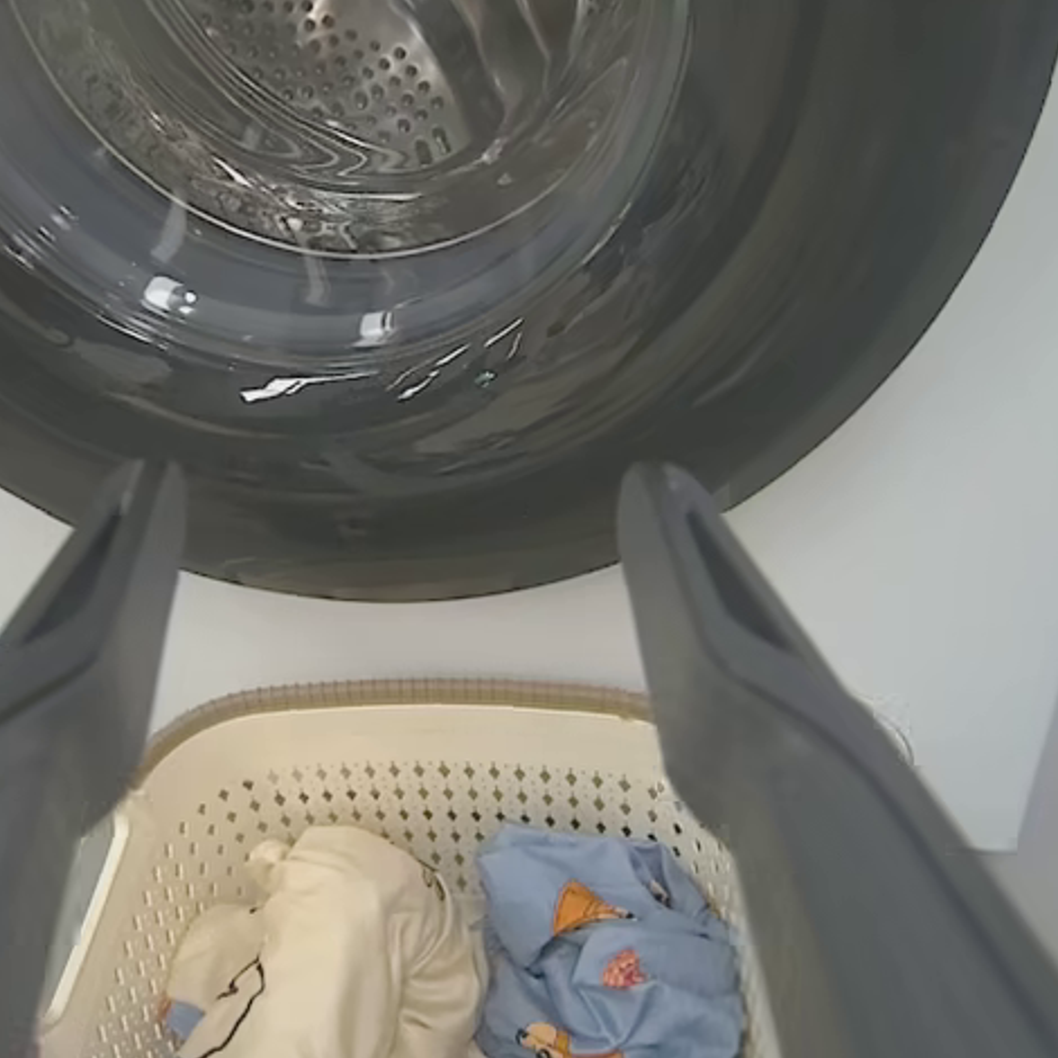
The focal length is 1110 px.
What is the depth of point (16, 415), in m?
0.467
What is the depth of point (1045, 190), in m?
0.348
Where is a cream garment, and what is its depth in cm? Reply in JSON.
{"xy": [325, 975], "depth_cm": 44.7}
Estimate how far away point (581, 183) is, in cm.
39.8
